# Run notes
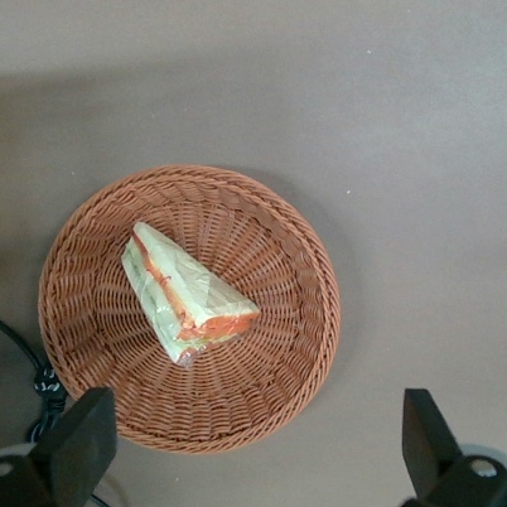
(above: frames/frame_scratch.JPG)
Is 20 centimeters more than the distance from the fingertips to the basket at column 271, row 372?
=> No
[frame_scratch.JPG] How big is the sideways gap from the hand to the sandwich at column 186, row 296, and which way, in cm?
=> Best guess: 8.2 centimeters to the left.
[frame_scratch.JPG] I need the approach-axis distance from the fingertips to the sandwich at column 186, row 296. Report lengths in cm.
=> 24.7 centimeters.
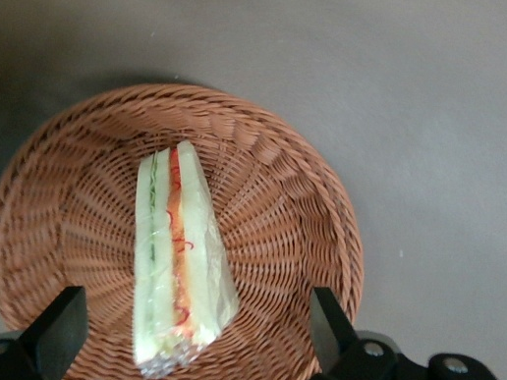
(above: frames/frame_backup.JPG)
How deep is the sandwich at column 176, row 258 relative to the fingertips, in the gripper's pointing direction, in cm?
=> About 7.8 centimeters.
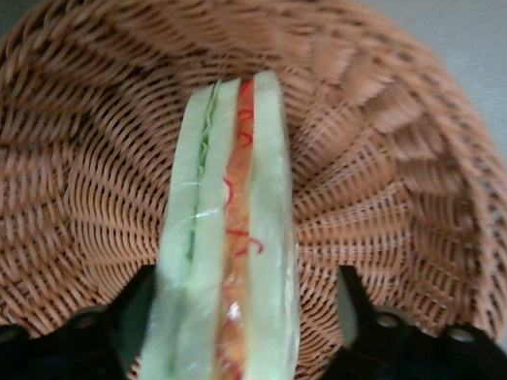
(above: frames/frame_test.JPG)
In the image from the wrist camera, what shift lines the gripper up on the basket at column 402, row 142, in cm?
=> 7.4 centimeters to the right and 5.4 centimeters up to line up with the basket at column 402, row 142.
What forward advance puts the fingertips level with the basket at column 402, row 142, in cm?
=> 3.3 centimeters in the pointing direction.
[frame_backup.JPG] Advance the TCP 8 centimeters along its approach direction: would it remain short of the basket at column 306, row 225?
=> Yes
